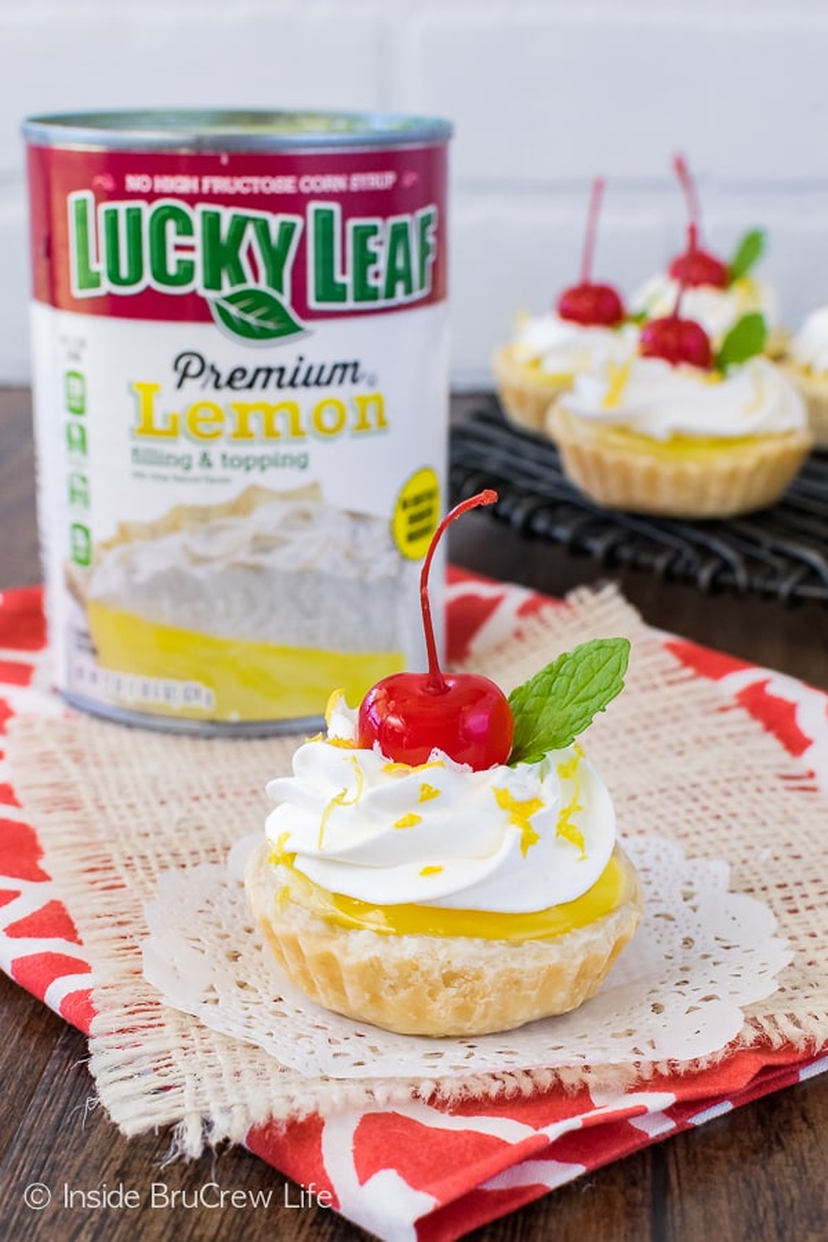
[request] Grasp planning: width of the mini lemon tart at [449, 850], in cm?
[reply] Best guess: 5.9 cm.
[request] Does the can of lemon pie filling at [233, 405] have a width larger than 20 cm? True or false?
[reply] false
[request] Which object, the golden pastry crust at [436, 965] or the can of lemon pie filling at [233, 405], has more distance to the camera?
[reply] That would be the can of lemon pie filling.
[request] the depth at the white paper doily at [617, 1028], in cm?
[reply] I'd say 39.2 cm.
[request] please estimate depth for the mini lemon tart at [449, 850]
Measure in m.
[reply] Roughly 0.395 m from the viewpoint.
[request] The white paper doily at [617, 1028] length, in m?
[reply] 0.099 m or so.
